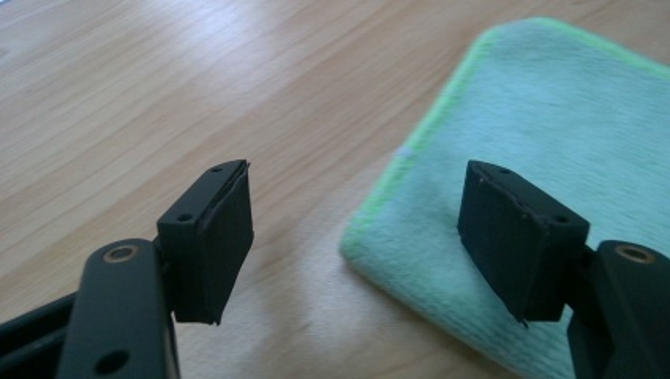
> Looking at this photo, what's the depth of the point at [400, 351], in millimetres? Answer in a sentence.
From where the picture was taken, the point at [400, 351] is about 104 mm away.
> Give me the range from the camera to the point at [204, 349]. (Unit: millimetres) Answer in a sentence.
From the viewpoint of this photo, the point at [204, 349] is 108 mm away.
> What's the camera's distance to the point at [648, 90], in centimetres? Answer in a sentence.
The camera sees the point at [648, 90] at a depth of 13.7 cm.
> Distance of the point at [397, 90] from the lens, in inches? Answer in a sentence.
Looking through the camera, the point at [397, 90] is about 5.8 in away.
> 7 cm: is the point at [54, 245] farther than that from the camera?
Yes
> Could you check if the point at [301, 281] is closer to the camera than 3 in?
No
